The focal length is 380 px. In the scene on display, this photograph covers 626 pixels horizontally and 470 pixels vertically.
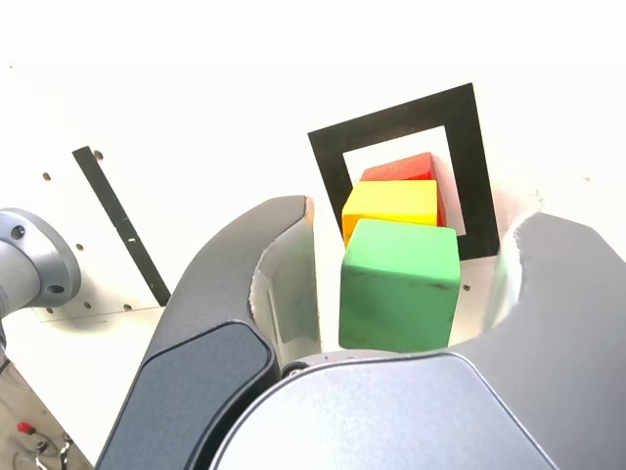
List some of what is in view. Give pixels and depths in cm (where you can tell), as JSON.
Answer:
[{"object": "yellow cube", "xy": [390, 203], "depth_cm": 17.2}, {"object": "red cube", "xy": [401, 169], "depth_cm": 21.2}, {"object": "narrow black strip", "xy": [122, 225], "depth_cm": 31.8}, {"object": "green cube", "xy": [400, 284]}]

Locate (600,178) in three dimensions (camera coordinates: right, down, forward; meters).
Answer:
(0.157, -0.031, 0.205)

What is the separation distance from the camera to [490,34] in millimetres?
191

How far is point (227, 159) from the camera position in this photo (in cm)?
26.3

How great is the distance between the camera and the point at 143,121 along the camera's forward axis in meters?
0.269

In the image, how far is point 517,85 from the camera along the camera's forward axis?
19.7cm

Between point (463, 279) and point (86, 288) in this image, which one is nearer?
point (463, 279)

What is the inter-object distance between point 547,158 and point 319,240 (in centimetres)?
14.7

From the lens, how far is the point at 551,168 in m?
0.210

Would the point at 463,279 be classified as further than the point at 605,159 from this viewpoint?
Yes

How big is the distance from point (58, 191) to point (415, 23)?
30.5cm

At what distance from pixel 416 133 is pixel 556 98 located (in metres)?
0.071

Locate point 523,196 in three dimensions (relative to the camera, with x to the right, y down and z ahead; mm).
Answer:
(124, -23, 220)

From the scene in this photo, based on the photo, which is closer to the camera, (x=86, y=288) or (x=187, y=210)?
(x=187, y=210)

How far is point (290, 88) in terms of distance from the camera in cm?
23.0

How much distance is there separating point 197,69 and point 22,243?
9.20 inches

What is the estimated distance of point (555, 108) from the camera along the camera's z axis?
19.7 centimetres

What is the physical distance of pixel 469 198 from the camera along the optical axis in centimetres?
22.9
